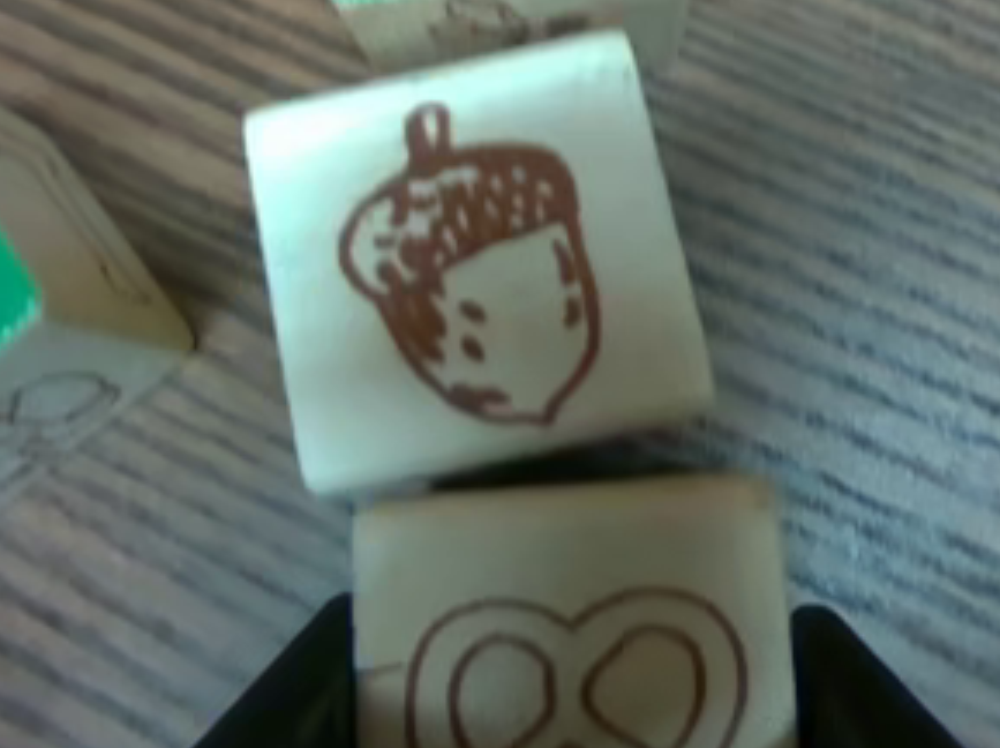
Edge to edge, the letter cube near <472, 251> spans 2.9 centimetres.
